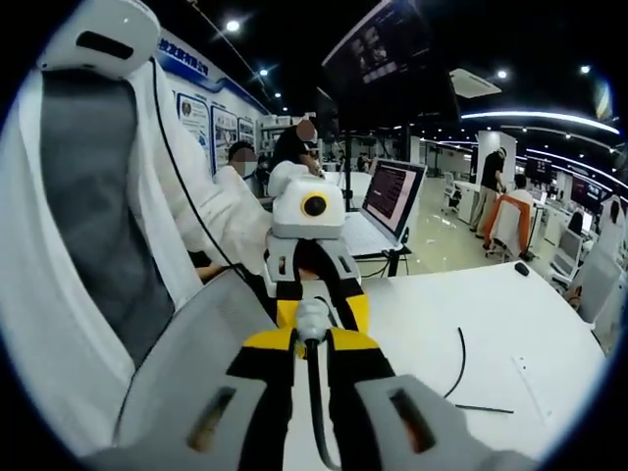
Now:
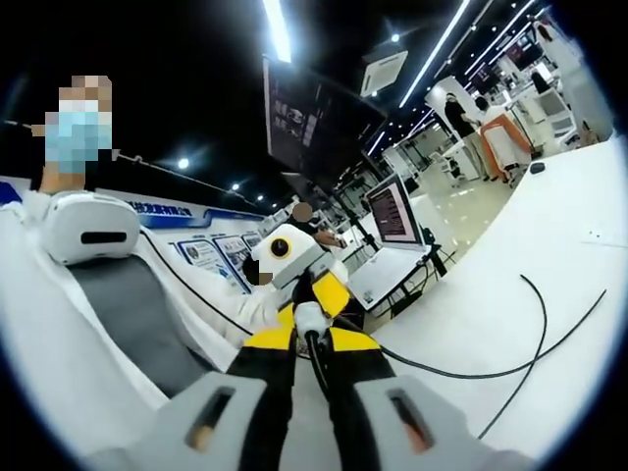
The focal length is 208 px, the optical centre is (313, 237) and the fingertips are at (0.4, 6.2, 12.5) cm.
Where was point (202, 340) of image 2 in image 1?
[149, 210]
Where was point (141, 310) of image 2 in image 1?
[98, 150]
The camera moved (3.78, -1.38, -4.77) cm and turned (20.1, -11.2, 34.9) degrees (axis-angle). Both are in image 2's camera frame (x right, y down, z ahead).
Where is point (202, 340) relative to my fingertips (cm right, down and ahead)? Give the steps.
In image 1: (149, 210)
Lens distortion: too large to triangulate
Depth by eye ≈ 26.9 cm
Right of the camera ≈ -17.7 cm
Down from the camera ≈ 16.5 cm
Offset = (right, down, depth) - fingertips = (-17.7, 16.5, 26.9) - (0.4, 6.2, 12.5) = (-18.1, 10.3, 14.4) cm
Between the fingers? no
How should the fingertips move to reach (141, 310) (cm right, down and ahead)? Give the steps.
In image 1: (98, 150)
Lens distortion: too large to triangulate
Depth by eye ≈ 20.2 cm
Right of the camera ≈ -23.9 cm
Down from the camera ≈ 10.3 cm
Offset = (right, down, depth) - fingertips = (-23.9, 10.3, 20.2) - (0.4, 6.2, 12.5) = (-24.3, 4.1, 7.7) cm
Between the fingers? no
